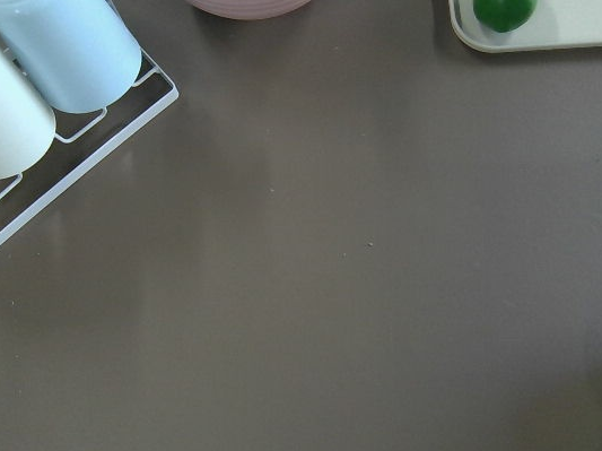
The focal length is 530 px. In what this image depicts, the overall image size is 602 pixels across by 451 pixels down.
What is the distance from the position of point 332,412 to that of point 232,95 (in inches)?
10.55

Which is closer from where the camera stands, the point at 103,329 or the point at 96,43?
the point at 96,43

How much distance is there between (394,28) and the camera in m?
0.460

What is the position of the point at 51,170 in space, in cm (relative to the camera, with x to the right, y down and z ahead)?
(-20.6, -4.6, 42.8)

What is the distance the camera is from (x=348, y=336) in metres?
0.400

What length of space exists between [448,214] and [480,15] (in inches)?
6.53

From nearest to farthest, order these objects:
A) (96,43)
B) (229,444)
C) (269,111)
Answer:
1. (96,43)
2. (229,444)
3. (269,111)

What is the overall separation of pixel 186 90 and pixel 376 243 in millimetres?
205

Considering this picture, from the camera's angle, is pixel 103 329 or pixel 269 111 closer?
pixel 103 329

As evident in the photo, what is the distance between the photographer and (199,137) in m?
0.438

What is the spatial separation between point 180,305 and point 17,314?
5.06 inches

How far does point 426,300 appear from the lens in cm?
40.6

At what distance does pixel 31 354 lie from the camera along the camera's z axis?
39.7cm

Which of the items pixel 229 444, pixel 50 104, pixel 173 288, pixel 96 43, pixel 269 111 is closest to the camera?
pixel 96 43

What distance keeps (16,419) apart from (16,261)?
0.122 metres

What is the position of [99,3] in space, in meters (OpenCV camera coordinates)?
(-0.122, -0.135, 0.319)

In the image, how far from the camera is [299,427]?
0.384m

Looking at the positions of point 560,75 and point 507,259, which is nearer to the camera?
point 507,259

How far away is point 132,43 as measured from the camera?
35.4cm

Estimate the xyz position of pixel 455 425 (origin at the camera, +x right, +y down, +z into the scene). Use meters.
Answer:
(0.113, 0.146, 0.385)

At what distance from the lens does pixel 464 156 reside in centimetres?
43.3

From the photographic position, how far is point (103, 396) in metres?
0.390

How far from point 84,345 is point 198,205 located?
140mm
